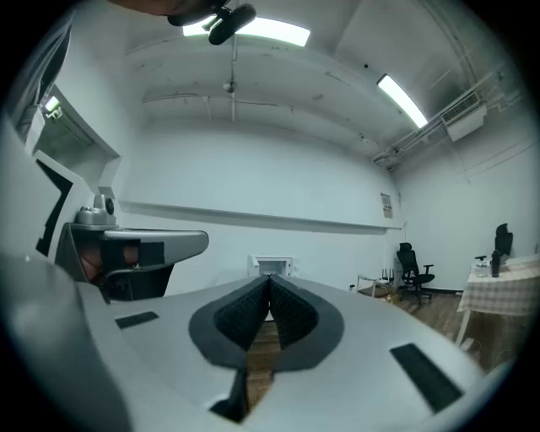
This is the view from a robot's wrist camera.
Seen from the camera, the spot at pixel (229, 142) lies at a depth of 1.61 meters.
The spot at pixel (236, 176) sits 1.53 meters from the camera.
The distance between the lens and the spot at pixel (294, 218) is 1.57 meters.
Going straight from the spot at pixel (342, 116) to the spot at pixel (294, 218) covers 1.89 meters.
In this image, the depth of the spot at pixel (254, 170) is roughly 1.59 meters.
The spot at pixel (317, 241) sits 1.71 meters from the camera.
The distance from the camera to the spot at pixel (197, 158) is 1.47 meters.
